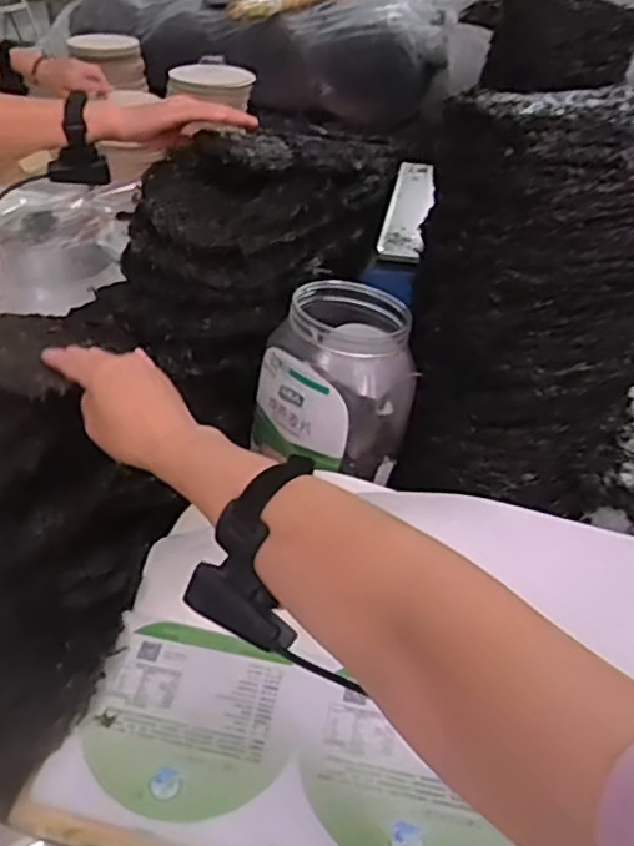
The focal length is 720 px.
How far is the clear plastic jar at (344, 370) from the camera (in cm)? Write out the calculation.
Edge pixels: (364, 284), (316, 468)
Actual size ≈ 17.6 cm
Size in pixels = √((364 − 316)² + (468 − 284)²) = 190 px
Distance = focal length × actual size ÷ size in pixels = 720 × 17.6 ÷ 190 = 66.7 cm
